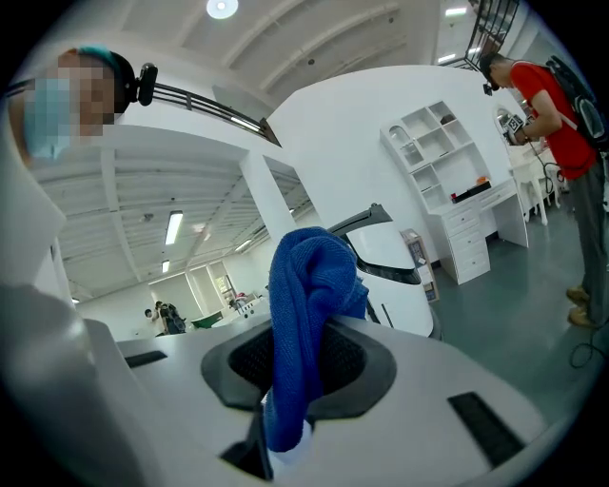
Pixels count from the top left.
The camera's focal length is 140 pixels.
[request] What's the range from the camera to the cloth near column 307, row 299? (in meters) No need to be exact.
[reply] around 0.08 m
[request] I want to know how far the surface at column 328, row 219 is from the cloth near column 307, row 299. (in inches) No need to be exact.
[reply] around 85 in
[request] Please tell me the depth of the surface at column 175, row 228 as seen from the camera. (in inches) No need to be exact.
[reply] around 77 in
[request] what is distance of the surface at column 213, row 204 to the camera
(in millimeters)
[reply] around 2594 mm
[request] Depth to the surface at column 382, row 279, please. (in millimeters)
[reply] around 661 mm
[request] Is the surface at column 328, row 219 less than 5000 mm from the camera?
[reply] yep
